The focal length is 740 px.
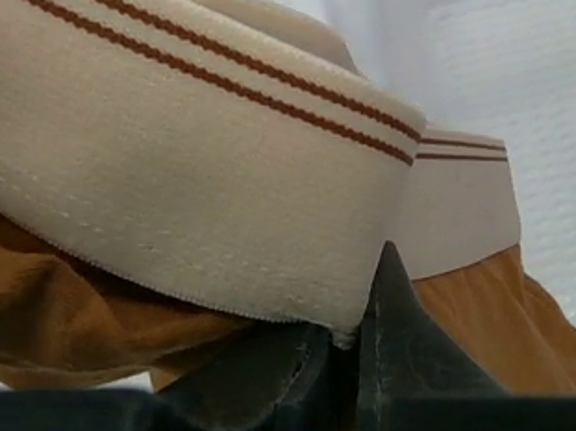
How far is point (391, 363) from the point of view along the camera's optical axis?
87 millimetres

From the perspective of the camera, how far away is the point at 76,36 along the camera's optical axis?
0.322 ft

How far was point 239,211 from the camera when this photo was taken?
0.10 m

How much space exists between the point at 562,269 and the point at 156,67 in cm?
38.8

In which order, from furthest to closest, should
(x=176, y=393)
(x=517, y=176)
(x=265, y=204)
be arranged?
(x=517, y=176) → (x=265, y=204) → (x=176, y=393)

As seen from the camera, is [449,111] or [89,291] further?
[449,111]

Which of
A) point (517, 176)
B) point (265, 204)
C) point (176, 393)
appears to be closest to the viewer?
point (176, 393)

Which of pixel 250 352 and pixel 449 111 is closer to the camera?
pixel 250 352

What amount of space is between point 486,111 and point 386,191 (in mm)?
409

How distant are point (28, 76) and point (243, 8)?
0.03m

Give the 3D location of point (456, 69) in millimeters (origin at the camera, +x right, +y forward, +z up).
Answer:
(121, 511, 105)

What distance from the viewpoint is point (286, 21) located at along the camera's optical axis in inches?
4.55

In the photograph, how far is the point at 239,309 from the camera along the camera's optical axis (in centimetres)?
10.4

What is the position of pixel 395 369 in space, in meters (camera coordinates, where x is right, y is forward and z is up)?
(0.012, 0.085, -0.018)

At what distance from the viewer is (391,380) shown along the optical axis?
0.266 feet

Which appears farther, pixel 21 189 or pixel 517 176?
pixel 517 176

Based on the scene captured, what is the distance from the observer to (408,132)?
108mm

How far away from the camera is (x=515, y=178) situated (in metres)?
0.47

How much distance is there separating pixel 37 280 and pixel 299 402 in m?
0.04

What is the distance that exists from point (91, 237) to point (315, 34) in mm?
47

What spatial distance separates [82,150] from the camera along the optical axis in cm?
9.9

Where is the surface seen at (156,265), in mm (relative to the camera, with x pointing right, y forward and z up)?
(-17, 103, -7)
